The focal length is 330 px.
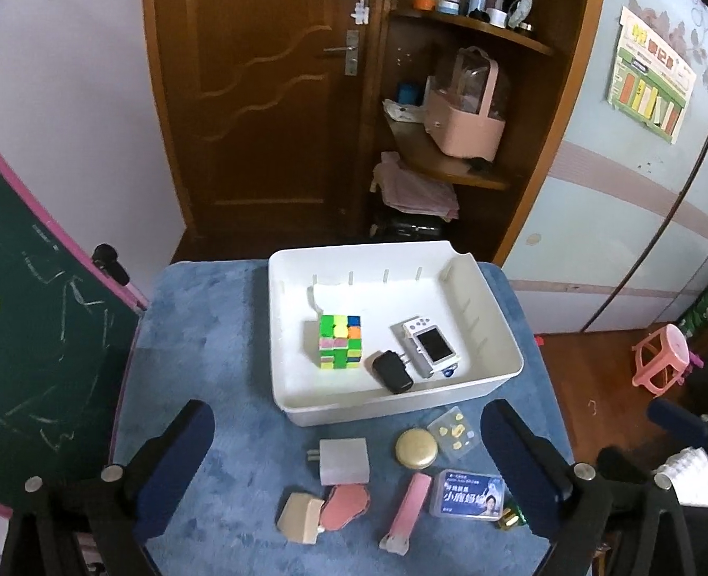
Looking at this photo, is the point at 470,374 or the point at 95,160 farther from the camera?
the point at 95,160

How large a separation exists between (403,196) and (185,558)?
3.656 ft

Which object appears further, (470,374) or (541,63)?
(541,63)

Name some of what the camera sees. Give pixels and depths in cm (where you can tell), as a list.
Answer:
- black charger [392,372]: 42.0 cm
- multicoloured puzzle cube [339,342]: 40.7 cm
- glossy varnished wooden door [259,88]: 105.2 cm
- gold compact [416,448]: 36.0 cm
- smooth white plastic bin [497,378]

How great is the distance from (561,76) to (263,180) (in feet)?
4.02

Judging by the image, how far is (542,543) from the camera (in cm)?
27.8

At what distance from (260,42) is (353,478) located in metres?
1.30

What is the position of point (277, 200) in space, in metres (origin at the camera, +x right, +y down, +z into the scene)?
(-0.354, -0.411, 1.457)

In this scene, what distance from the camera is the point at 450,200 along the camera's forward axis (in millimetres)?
1103

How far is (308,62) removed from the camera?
994 mm

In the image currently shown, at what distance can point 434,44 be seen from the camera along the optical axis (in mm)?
928

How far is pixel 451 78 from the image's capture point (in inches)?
29.91

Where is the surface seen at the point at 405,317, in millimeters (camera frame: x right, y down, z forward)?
(82, 45, 509)

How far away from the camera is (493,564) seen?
0.873 feet

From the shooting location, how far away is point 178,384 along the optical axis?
397 millimetres

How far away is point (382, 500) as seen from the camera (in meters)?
0.33

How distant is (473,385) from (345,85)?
1.16 meters

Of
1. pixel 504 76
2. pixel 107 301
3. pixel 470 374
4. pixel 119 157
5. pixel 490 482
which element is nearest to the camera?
pixel 490 482
